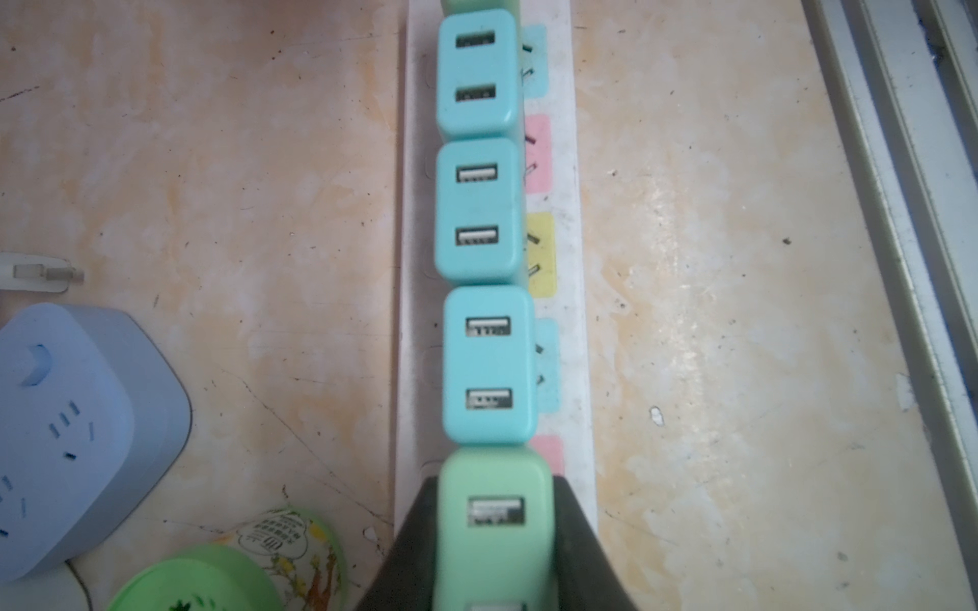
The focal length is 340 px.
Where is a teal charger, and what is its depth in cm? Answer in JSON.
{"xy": [488, 365], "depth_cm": 8.5}
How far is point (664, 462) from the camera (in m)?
0.152
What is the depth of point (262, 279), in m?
0.187
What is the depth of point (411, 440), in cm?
12.7
